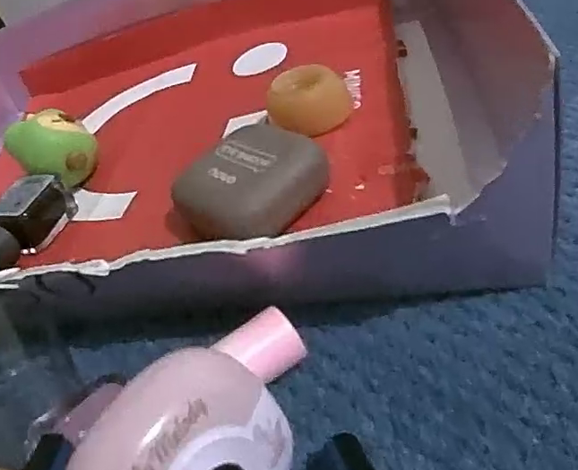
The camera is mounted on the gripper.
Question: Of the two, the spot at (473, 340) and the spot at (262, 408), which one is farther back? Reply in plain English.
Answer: The spot at (473, 340), I'd say.

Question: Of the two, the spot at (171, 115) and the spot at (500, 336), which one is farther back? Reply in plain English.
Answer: The spot at (171, 115), I'd say.

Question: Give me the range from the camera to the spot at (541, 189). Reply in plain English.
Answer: 12.1 centimetres or so.

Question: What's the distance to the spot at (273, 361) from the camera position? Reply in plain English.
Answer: Depth: 13.8 centimetres.

